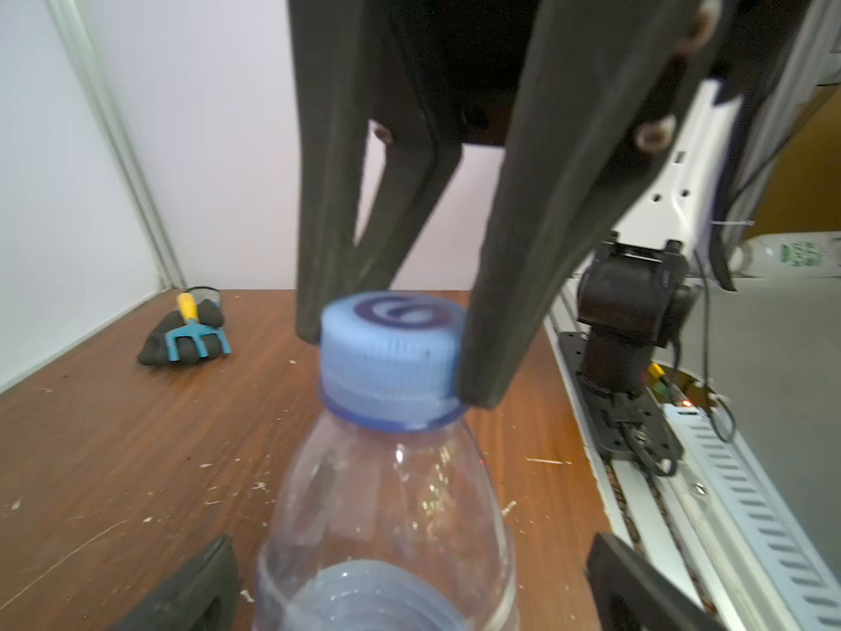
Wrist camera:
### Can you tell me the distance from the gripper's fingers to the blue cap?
about 5.8 cm

